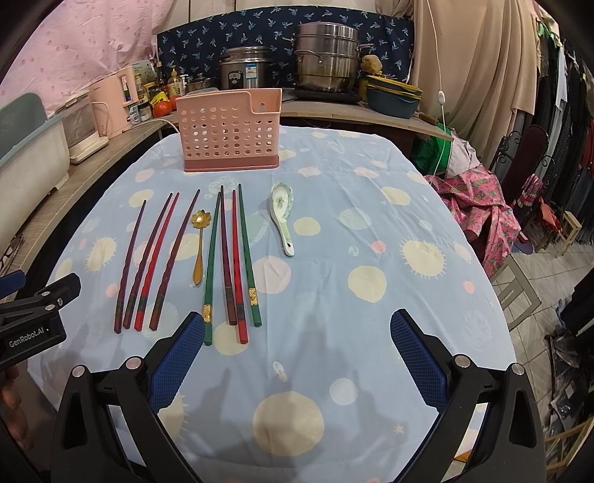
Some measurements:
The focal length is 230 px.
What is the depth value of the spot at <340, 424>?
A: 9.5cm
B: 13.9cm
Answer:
B: 13.9cm
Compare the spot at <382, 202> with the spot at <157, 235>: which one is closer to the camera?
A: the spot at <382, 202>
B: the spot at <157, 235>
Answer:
B: the spot at <157, 235>
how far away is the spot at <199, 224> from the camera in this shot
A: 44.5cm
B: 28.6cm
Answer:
B: 28.6cm
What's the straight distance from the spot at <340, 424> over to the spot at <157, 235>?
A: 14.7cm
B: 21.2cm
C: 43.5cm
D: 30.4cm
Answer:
D: 30.4cm
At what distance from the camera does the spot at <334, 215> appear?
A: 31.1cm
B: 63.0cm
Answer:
A: 31.1cm
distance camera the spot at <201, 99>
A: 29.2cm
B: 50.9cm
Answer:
A: 29.2cm
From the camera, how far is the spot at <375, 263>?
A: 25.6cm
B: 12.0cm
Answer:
A: 25.6cm
